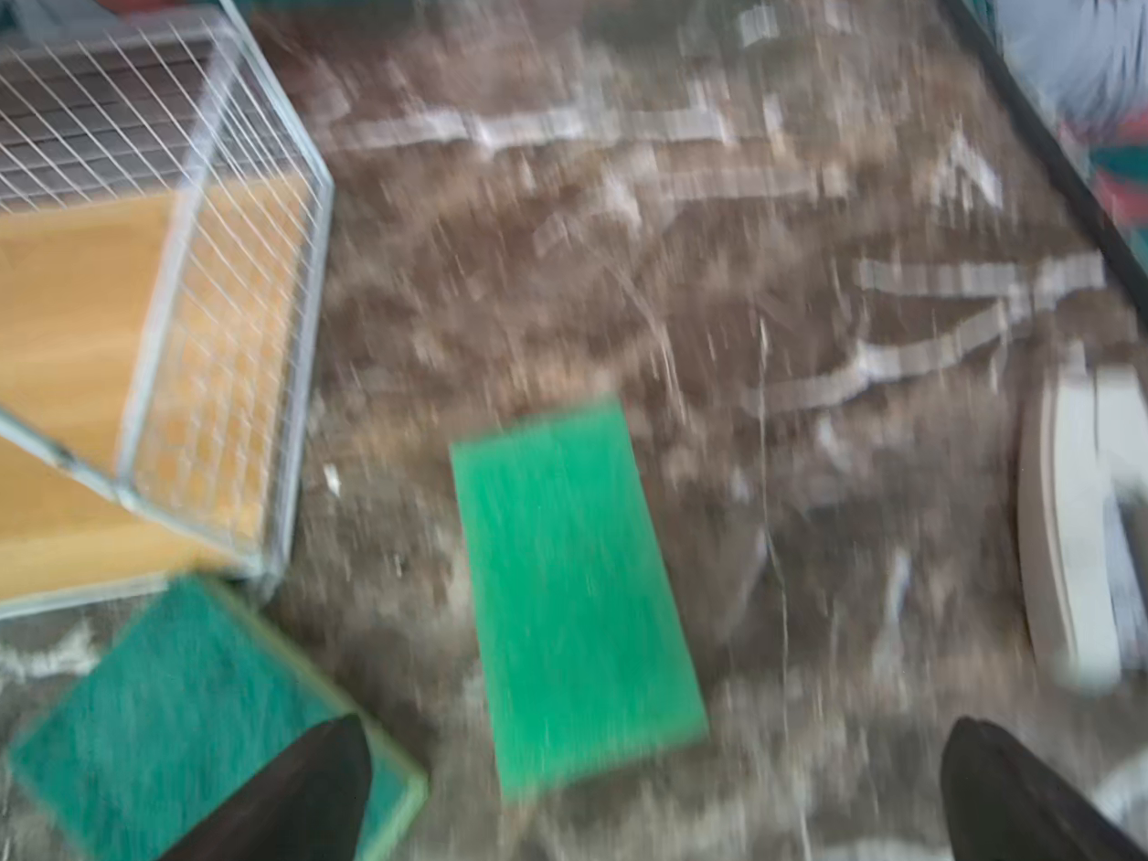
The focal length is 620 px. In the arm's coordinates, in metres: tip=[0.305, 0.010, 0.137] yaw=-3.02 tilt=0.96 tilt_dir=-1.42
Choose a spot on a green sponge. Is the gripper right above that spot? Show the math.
Green sponge: pixel (593, 690)
Where the gripper would land: (668, 755)
Gap right in the image ≈ -0.024 m
Gap up in the image ≈ 0.018 m
Image right, in the arm's axes = (cos(yaw), sin(yaw)) = (cos(-3.02), sin(-3.02)) = (-0.993, -0.121)
Image up, in the arm's axes = (-sin(yaw), cos(yaw)) = (0.121, -0.993)
Move = gap right × image right + gap up × image up = -0.024 × (-0.993, -0.121) + 0.018 × (0.121, -0.993) = (0.026, -0.015) m
Target = tip + move = (0.305, 0.010) + (0.026, -0.015) = (0.331, -0.005) m
Distance to move = √(0.026² + (-0.015)²) = 0.030 m
Lined up (within 0.02 m)? 0.030 ≥ 0.02, so no
